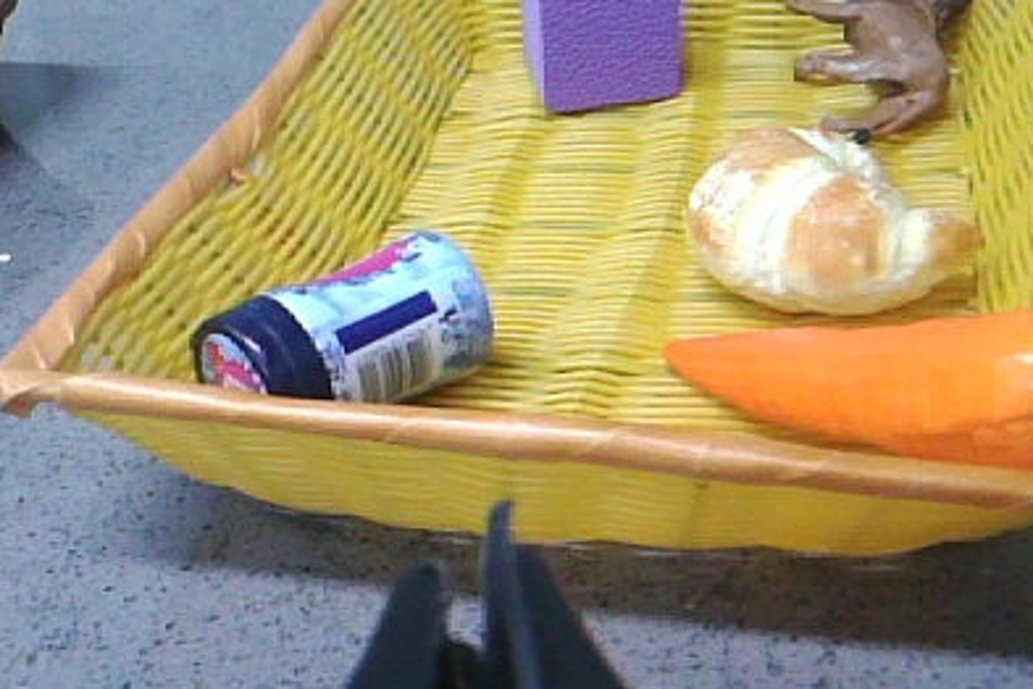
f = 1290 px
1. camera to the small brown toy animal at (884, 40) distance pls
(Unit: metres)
0.528 metres.
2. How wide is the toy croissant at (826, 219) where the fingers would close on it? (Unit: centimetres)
7.6 centimetres.
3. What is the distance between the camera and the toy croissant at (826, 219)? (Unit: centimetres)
40.2 centimetres.
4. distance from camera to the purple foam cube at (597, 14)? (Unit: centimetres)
53.8 centimetres.
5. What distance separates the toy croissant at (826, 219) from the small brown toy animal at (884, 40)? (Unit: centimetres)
16.0 centimetres.
